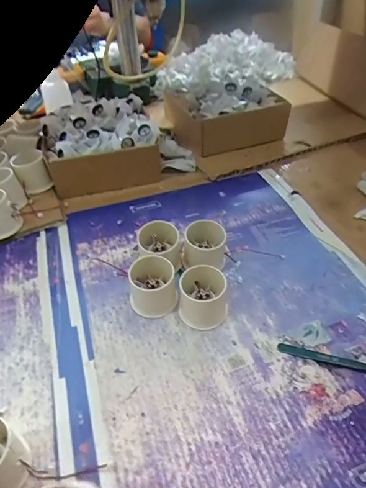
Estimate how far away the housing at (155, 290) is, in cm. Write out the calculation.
Edges: (152, 255), (152, 318)
Actual size ≈ 7.5 cm
Apparent size = 318 - 255 = 63 px
Focal length ≈ 360 px
Depth = focal length * actual size / apparent size = 360 * 7.5 / 63 = 42.9 cm
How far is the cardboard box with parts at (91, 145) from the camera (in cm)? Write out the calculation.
Edges: (36, 144), (158, 144)
Actual size ≈ 21.2 cm
Apparent size = 158 - 36 = 122 px
Depth = focal length * actual size / apparent size = 360 * 21.2 / 122 = 62.6 cm
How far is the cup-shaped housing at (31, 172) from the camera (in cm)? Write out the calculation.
Edges: (23, 151), (39, 193)
Actual size ≈ 7.4 cm
Apparent size = sqrt((39 - 23)^2 + (193 - 151)^2) = 45 px
Depth = focal length * actual size / apparent size = 360 * 7.4 / 45 = 59.2 cm
